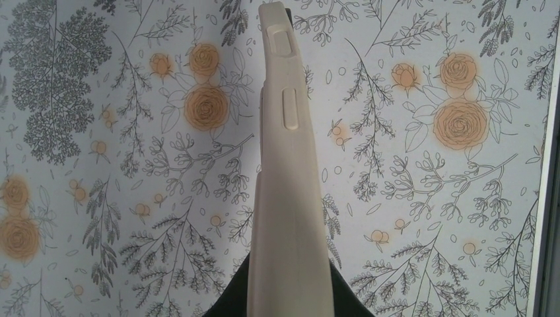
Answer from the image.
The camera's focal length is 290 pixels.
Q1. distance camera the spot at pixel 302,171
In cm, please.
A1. The spot at pixel 302,171 has a depth from the camera of 7.0 centimetres.

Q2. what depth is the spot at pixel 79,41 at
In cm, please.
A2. From the lens, the spot at pixel 79,41 is about 25.5 centimetres away.

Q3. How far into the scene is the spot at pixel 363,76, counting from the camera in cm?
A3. The distance from the camera to the spot at pixel 363,76 is 22.6 centimetres.

